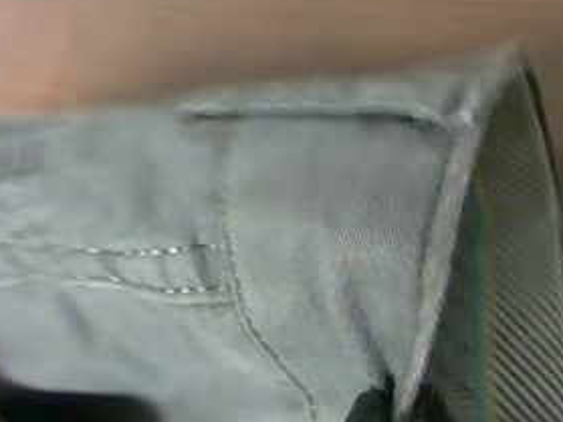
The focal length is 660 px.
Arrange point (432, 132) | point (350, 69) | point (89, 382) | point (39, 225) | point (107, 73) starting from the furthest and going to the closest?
point (107, 73) → point (39, 225) → point (89, 382) → point (350, 69) → point (432, 132)

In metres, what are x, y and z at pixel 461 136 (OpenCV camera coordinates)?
(0.042, -0.017, 0.148)

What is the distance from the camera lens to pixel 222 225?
0.191 metres

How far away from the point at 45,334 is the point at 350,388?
0.116 m

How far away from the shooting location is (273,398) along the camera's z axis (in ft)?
0.566

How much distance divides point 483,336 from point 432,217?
0.030 meters

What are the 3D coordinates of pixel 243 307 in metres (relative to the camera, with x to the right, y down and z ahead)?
(-0.009, 0.026, 0.180)

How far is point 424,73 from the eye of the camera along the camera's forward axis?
172 millimetres

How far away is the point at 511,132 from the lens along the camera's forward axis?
14.5 cm

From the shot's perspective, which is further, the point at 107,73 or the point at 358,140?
the point at 107,73

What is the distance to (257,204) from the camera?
184 millimetres

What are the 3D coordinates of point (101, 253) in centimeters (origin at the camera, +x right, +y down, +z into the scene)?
(-5.4, 1.3, 21.7)

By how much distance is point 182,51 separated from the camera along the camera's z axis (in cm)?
23.9

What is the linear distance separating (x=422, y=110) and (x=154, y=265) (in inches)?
3.67

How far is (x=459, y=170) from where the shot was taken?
14.4cm

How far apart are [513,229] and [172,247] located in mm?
104

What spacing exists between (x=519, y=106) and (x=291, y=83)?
0.249ft

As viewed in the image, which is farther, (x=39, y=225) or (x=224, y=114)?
(x=39, y=225)

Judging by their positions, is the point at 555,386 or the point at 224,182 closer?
the point at 555,386

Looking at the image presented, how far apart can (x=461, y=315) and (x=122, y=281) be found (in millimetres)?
113

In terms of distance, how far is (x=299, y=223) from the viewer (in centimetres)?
17.3

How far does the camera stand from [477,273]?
5.33 inches

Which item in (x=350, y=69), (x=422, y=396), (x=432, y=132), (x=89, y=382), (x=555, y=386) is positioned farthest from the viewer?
(x=89, y=382)
